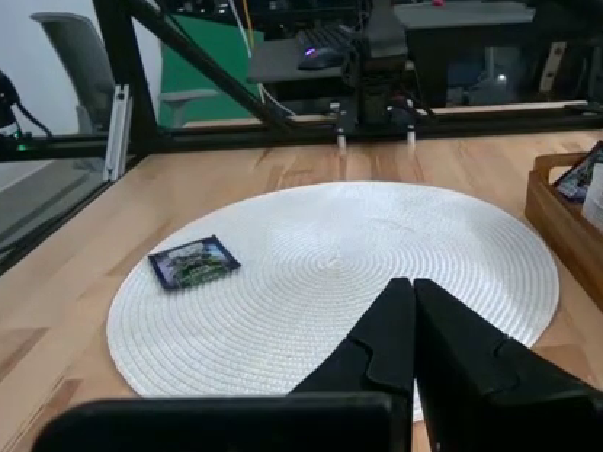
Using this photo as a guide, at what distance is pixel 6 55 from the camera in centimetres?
269.1

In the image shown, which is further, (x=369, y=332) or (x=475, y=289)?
(x=475, y=289)

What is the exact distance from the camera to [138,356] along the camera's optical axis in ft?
1.16

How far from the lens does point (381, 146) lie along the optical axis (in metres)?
0.71

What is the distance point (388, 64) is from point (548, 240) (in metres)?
0.38

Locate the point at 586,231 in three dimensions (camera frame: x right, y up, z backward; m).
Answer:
(0.220, -0.005, -0.336)

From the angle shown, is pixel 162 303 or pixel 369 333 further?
pixel 162 303

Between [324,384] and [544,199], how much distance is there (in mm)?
422

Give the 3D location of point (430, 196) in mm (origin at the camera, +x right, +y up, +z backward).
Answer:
(149, 33, -526)

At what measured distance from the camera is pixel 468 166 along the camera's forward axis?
1.963ft

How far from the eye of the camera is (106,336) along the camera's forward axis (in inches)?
14.92

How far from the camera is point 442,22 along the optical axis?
3.169ft

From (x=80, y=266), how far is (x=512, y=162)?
519 mm

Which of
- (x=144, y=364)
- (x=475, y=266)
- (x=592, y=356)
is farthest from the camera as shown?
(x=475, y=266)

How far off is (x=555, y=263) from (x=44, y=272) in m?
0.47

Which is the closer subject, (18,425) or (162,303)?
(18,425)

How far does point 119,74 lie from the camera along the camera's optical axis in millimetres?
710

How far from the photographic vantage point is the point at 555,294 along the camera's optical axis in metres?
0.34

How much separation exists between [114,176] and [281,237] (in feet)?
1.09

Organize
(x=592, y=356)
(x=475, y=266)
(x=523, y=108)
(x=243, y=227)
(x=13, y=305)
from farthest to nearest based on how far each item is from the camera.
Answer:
(x=523, y=108) > (x=243, y=227) > (x=13, y=305) > (x=475, y=266) > (x=592, y=356)

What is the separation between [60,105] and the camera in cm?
295.5

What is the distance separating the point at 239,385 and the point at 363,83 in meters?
0.52

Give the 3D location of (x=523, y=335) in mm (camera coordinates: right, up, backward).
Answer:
(156, -77, -312)
